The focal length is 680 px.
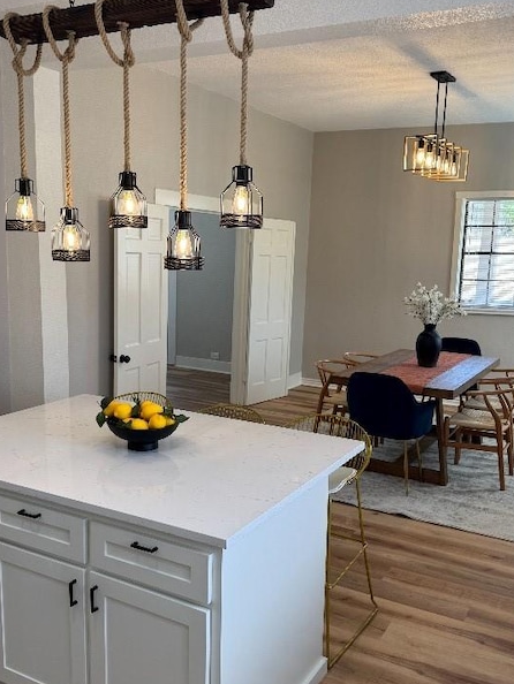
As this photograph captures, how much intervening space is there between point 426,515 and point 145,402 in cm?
249

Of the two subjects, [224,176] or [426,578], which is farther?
[224,176]

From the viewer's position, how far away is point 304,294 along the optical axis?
8397mm

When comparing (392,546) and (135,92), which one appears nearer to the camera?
(392,546)

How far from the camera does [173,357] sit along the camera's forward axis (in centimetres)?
950

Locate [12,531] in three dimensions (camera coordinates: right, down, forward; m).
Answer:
(-0.82, 0.63, 2.24)

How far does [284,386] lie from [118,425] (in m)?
5.39

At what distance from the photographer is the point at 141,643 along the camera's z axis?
2028 millimetres

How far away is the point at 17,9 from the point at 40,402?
2.34 metres

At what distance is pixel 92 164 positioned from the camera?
4839 millimetres

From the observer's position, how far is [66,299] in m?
4.48

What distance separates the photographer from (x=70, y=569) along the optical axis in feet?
6.97

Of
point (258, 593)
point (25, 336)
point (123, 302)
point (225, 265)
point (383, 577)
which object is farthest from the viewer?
point (225, 265)

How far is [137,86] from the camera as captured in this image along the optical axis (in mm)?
5217

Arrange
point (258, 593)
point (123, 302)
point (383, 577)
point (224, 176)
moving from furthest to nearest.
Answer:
point (224, 176) > point (123, 302) > point (383, 577) > point (258, 593)

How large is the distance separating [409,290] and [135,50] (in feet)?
16.0

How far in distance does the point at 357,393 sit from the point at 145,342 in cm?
171

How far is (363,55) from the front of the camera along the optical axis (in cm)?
481

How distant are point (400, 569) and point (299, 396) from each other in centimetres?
419

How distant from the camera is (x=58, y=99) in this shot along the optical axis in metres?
4.26

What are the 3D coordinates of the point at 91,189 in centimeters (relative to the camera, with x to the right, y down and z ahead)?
(-118, -108, 486)

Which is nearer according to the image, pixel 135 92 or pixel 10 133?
pixel 10 133

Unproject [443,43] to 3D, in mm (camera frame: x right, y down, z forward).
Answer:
(1175, -1889, 4419)
